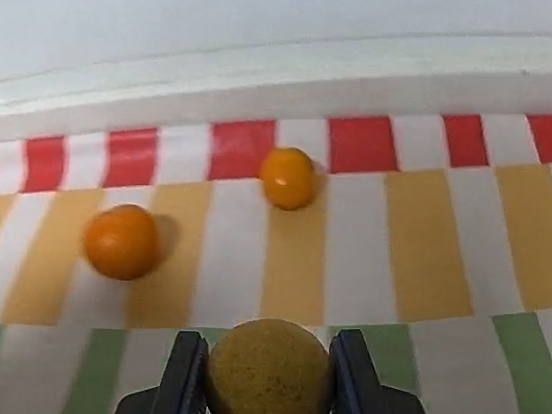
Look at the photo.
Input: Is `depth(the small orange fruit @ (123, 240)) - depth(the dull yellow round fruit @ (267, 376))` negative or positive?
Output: positive
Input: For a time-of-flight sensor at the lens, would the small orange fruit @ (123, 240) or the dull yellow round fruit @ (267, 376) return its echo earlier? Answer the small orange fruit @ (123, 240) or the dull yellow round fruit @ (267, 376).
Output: the dull yellow round fruit
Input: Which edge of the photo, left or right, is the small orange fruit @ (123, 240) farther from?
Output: right
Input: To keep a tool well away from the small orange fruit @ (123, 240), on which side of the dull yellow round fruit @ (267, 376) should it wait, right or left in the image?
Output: right
